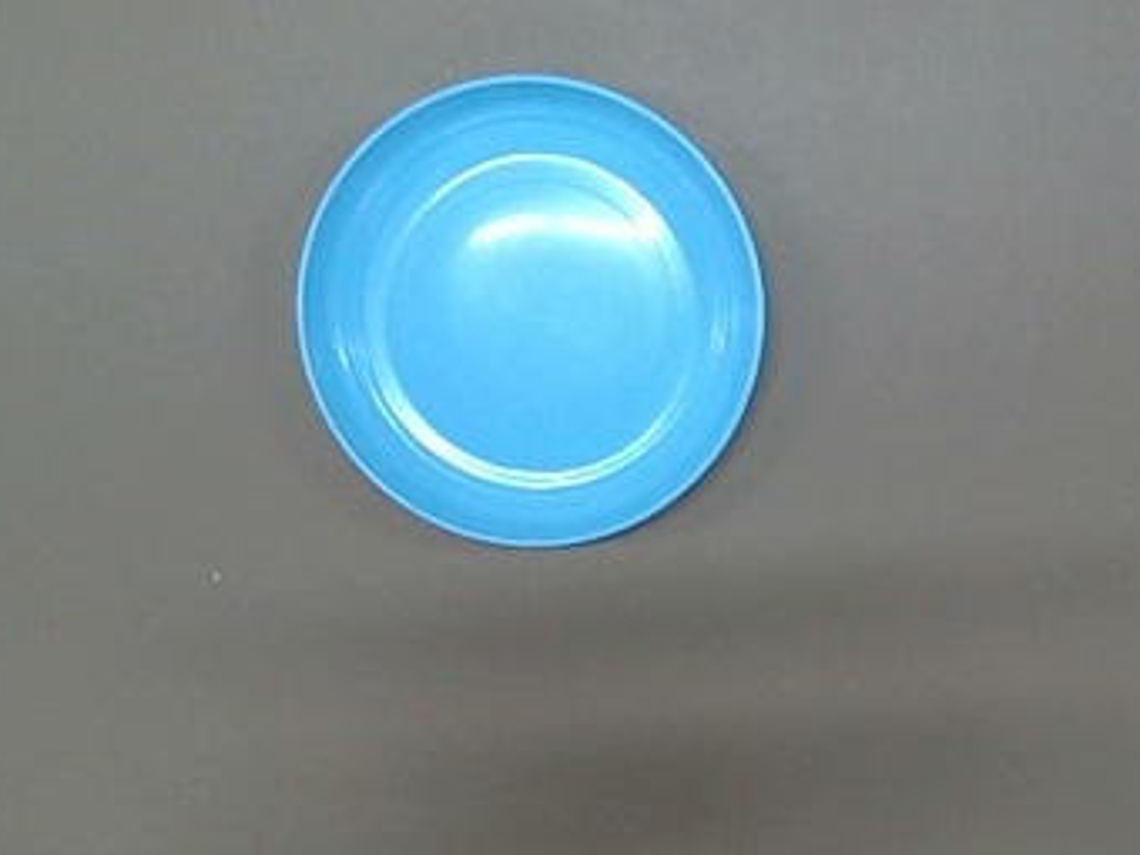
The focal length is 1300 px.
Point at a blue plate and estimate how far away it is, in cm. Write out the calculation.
Position in the image: (528, 263)
Edge pixels: (531, 78), (531, 544)
Size in the image = 544 − 78 = 466 px
Physical size ≈ 19.8 cm
Depth = focal length × physical size / size in the image = 1300 × 19.8 / 466 = 55.2 cm
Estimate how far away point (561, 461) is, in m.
0.58
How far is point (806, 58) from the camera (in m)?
0.56
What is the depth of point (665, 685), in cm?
59.7
